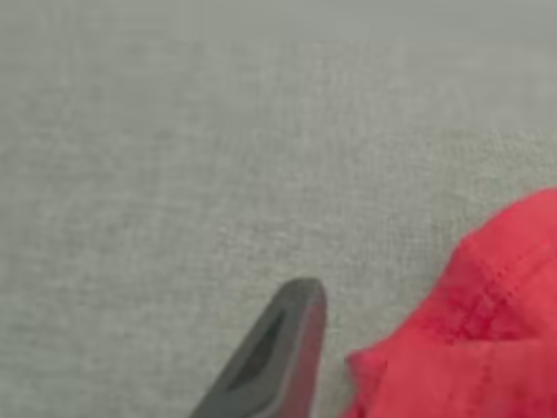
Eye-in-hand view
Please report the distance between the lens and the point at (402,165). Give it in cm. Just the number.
20.2

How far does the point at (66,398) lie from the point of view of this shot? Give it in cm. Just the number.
14.3

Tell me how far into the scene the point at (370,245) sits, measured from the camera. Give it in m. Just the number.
0.177

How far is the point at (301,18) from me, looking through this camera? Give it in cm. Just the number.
26.6

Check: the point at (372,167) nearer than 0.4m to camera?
Yes

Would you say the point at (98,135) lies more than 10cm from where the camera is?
Yes

